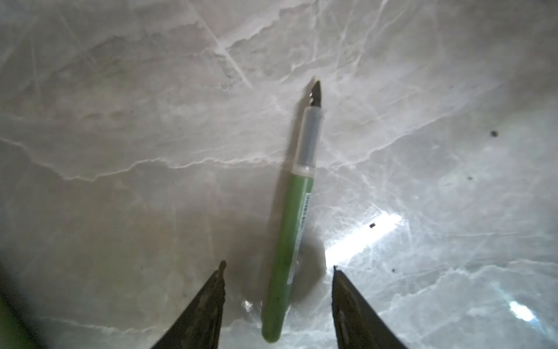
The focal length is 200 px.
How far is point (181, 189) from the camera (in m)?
0.100
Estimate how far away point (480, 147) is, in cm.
10.8
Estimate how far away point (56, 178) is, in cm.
9.6
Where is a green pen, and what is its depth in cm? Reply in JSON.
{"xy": [301, 183], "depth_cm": 9.7}
